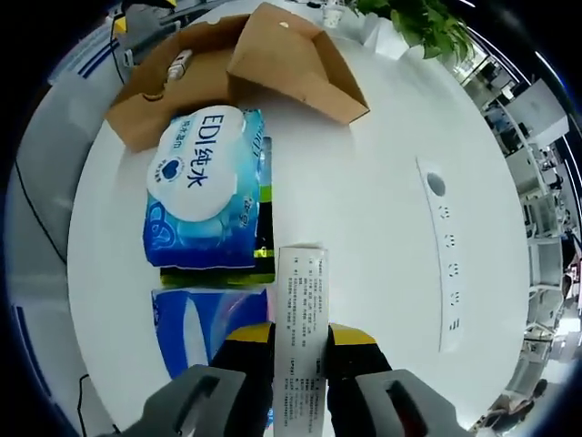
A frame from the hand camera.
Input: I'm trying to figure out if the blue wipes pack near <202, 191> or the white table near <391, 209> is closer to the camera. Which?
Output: The blue wipes pack.
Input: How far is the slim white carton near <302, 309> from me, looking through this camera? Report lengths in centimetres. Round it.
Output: About 9 cm.
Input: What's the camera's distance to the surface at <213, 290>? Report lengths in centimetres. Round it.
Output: About 11 cm.
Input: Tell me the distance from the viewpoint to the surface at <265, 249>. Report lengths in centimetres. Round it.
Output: About 17 cm.
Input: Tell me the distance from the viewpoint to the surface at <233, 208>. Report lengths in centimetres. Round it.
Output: About 12 cm.
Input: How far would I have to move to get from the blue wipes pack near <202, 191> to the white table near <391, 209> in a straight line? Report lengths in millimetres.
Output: About 195 mm.
